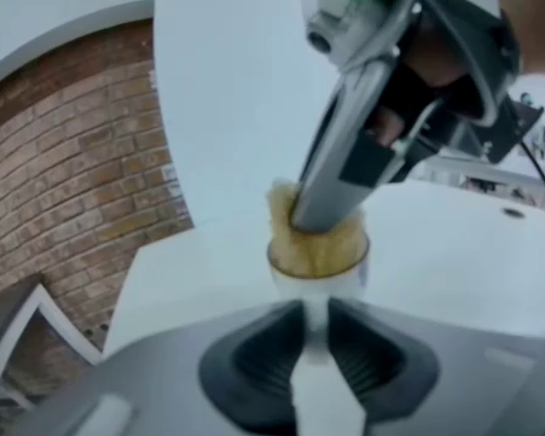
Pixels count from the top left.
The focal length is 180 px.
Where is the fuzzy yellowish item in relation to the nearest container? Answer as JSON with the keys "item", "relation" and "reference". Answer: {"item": "fuzzy yellowish item", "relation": "in", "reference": "white cup"}
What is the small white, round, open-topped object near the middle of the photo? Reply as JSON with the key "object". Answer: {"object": "cup"}
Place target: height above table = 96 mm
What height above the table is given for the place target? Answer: 96 mm
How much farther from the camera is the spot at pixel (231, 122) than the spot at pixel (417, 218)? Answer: 12.8 centimetres
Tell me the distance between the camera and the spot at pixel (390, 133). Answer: 7.3 centimetres
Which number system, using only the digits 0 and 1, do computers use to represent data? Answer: Binary
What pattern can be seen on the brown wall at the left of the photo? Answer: The wall has rows of bricks separated by mortar lines.
